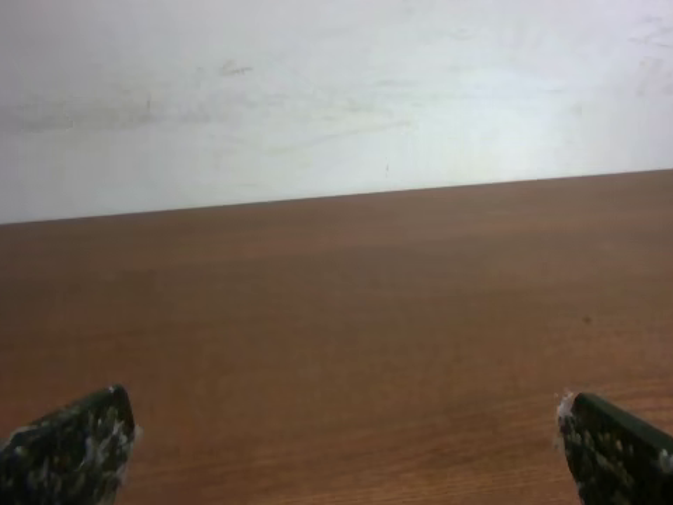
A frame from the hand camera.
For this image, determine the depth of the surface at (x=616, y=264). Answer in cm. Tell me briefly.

The camera sees the surface at (x=616, y=264) at a depth of 44.9 centimeters.

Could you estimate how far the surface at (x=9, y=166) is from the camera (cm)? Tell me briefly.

Seen from the camera, the surface at (x=9, y=166) lies at a depth of 58.0 centimeters.

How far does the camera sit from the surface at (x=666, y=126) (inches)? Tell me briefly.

From the viewpoint of this photo, the surface at (x=666, y=126) is 24.8 inches away.

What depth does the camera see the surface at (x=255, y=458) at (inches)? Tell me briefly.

From where the picture was taken, the surface at (x=255, y=458) is about 11.2 inches away.

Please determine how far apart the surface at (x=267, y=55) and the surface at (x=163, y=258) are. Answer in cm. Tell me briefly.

The straight-line distance between the surface at (x=267, y=55) and the surface at (x=163, y=258) is 26.6 centimeters.

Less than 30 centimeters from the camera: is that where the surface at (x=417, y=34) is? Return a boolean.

false

